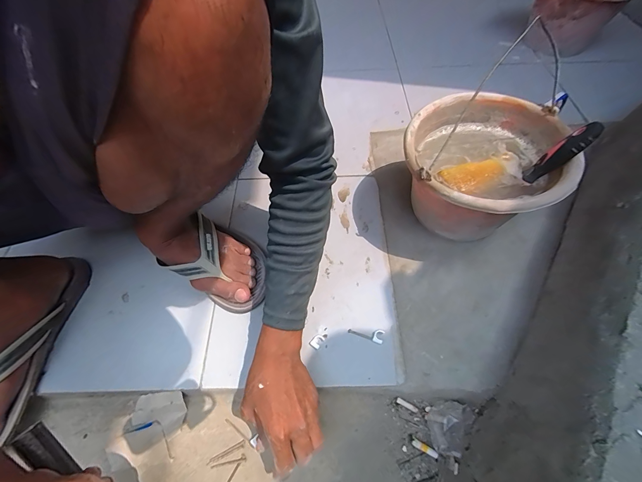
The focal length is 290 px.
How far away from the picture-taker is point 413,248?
1.704 ft

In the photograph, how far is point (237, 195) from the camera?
587mm

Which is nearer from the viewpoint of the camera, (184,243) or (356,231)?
(184,243)

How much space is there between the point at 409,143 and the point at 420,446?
42.3cm

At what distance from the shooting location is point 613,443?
0.726 ft

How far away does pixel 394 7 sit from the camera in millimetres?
1563

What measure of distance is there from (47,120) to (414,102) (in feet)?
2.415

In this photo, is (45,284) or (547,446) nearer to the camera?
(547,446)

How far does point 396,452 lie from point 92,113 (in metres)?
0.485

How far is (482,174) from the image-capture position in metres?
0.446

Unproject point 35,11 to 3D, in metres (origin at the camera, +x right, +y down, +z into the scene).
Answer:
(-0.125, -0.100, 0.128)

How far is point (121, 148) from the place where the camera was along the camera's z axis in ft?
0.580

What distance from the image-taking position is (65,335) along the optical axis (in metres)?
0.448

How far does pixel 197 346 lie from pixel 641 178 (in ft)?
2.141

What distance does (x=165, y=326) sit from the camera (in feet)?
1.495

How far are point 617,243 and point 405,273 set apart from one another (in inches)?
10.17

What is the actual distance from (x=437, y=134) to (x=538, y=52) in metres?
0.610

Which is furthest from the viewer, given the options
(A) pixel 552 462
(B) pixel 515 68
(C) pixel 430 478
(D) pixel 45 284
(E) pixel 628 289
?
(B) pixel 515 68

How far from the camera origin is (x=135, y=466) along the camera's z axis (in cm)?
39.0

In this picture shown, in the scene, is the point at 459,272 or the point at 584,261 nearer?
the point at 584,261

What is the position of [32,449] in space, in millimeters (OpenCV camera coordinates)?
(-284, 205, 287)

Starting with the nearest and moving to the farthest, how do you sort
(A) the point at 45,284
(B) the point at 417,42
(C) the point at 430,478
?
(C) the point at 430,478 < (A) the point at 45,284 < (B) the point at 417,42

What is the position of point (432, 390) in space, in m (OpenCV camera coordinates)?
(0.155, 0.208, 0.405)
